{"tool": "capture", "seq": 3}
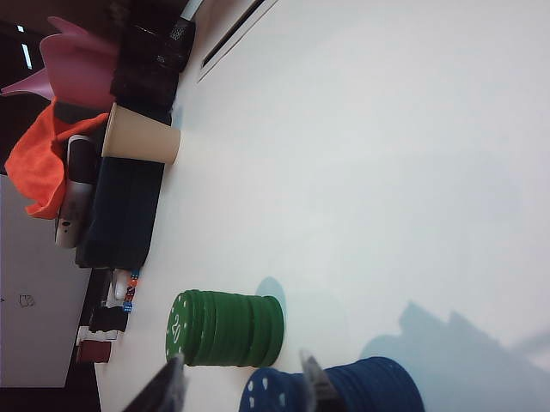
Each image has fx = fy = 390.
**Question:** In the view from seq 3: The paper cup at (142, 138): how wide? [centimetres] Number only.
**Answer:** 5.9

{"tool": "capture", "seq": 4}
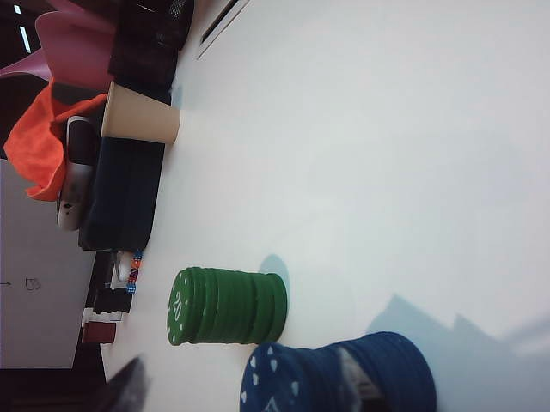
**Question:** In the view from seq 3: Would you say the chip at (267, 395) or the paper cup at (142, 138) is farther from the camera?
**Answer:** paper cup

